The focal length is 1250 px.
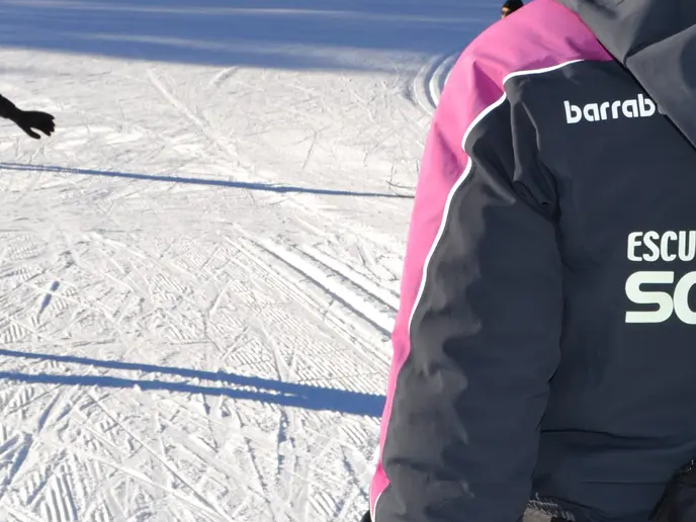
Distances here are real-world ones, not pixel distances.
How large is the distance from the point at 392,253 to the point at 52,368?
9.55 ft

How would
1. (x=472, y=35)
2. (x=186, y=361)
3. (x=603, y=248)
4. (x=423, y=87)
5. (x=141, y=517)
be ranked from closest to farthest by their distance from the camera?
(x=603, y=248)
(x=141, y=517)
(x=186, y=361)
(x=423, y=87)
(x=472, y=35)

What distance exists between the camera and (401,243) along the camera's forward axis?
8620 millimetres

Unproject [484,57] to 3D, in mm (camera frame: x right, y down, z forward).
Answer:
(145, -218, 1322)

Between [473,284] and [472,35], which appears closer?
[473,284]

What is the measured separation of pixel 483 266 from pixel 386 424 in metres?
0.23

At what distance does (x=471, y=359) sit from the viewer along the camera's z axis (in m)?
1.31

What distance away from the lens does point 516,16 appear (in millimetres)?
1297

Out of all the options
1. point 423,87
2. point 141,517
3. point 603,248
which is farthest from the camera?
point 423,87

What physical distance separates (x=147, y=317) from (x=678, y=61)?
579cm

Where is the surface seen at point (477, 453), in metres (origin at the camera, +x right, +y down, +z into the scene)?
(0.13, 0.20, 1.32)

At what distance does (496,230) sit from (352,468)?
3680 millimetres

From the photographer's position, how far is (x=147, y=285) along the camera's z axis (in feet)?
24.5

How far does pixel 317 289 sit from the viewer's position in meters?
7.42

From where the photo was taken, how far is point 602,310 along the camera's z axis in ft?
4.35

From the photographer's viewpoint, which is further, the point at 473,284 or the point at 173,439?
the point at 173,439

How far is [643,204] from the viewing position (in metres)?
1.30

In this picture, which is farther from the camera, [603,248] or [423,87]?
[423,87]

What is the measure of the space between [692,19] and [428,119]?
11.7 m

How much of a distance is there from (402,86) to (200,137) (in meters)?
3.59

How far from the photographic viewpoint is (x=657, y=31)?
4.19 ft

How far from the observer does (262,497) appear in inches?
181

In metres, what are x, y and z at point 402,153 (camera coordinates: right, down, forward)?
(0.50, -1.01, 11.61)
